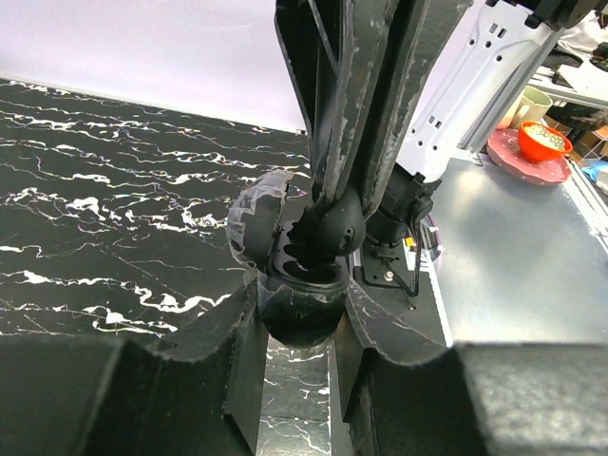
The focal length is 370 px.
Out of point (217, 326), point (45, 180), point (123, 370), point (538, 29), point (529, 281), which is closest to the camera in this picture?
point (123, 370)

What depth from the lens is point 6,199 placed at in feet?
1.616

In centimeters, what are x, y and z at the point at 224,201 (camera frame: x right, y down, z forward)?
(-12.4, -4.6, 57.2)

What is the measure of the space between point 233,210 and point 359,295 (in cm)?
4.7

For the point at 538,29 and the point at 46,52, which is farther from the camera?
the point at 46,52

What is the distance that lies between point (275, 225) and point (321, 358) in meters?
0.381

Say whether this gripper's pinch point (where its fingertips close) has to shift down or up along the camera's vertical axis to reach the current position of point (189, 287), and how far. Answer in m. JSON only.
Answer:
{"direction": "down", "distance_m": 0.051}

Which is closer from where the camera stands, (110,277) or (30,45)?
(110,277)

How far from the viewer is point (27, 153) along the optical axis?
21.70 inches

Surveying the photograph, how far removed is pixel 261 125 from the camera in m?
0.719

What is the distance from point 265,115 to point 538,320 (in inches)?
23.59

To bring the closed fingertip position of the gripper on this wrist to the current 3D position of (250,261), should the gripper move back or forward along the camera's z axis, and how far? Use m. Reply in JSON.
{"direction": "back", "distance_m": 0.050}

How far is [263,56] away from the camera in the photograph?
68.5cm

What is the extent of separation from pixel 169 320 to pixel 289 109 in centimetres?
50.0

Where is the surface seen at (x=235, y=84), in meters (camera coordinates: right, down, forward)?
(-0.138, -0.290, 0.726)

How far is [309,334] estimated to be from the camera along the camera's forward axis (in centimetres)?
10.1

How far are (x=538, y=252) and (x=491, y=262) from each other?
11.3cm

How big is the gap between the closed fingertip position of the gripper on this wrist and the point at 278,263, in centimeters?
5.1

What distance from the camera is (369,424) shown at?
6.4 cm

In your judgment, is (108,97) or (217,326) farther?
(108,97)

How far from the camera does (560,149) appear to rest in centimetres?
77.8

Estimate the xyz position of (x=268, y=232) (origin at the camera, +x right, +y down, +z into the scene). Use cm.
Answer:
(-1.0, 0.0, 9.7)

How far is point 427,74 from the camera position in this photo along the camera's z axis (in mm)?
92

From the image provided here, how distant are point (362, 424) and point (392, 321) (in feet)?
0.102

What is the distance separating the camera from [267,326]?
0.342 feet

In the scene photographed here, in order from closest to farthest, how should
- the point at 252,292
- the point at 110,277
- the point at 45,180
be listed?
the point at 252,292 → the point at 110,277 → the point at 45,180

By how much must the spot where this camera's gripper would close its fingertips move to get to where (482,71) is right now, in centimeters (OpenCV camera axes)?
(18.7, -18.7, 23.6)
